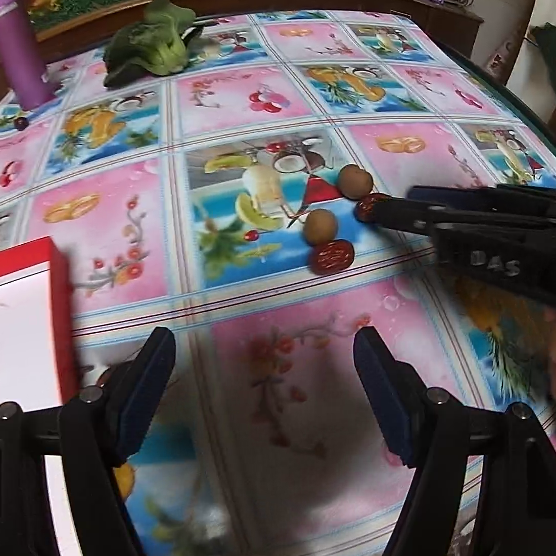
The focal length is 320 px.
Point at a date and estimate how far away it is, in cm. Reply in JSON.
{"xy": [366, 208], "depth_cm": 19.6}
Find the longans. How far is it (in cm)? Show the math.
Pixel: (320, 226)
Edge pixels: (302, 233), (337, 221)
Apparent span = sqrt((337 - 302)**2 + (233 - 221)**2) = 37 px
Real span ~ 2.2 cm
Distance from the camera = focal length * real span / apparent span = 320 * 2.2 / 37 = 19.0 cm
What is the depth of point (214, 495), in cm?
11.7
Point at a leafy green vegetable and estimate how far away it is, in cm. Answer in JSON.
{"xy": [152, 44], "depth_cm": 28.6}
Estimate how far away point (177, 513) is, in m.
0.110
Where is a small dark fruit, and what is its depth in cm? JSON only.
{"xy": [21, 123], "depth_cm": 29.0}
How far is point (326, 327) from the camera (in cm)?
16.6
